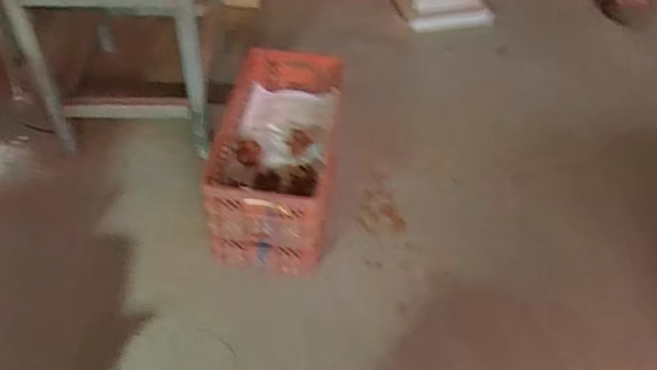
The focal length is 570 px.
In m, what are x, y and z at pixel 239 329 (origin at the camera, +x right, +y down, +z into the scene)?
(-0.254, 0.407, 1.581)

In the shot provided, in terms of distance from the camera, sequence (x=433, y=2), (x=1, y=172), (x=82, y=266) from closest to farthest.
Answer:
(x=82, y=266)
(x=1, y=172)
(x=433, y=2)

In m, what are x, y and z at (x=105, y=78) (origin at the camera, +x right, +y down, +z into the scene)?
(-0.887, -0.422, 2.239)

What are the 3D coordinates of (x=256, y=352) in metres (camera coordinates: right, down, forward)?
(-0.202, 0.463, 1.548)

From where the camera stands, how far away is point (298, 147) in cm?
179.2

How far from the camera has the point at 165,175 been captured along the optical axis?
197.1 cm

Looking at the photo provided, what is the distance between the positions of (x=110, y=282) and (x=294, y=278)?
0.527 metres

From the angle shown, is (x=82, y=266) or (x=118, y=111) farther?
(x=118, y=111)

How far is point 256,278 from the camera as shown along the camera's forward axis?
170.0 centimetres

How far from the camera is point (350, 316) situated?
63.72 inches

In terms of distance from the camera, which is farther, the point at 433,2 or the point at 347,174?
the point at 433,2

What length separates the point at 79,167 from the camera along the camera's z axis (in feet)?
6.115

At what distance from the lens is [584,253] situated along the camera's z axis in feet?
5.738

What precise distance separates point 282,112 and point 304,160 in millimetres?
218

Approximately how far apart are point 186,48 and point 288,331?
88.6 centimetres

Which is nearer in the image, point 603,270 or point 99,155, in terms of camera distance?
point 603,270

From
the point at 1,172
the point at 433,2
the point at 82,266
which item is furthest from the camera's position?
the point at 433,2

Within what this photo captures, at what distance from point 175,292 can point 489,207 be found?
3.423ft

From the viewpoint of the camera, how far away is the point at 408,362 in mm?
1529

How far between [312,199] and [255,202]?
15.7 cm

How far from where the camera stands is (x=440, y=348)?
155.4 cm

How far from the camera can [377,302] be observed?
1639mm

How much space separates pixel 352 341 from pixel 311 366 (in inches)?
5.23
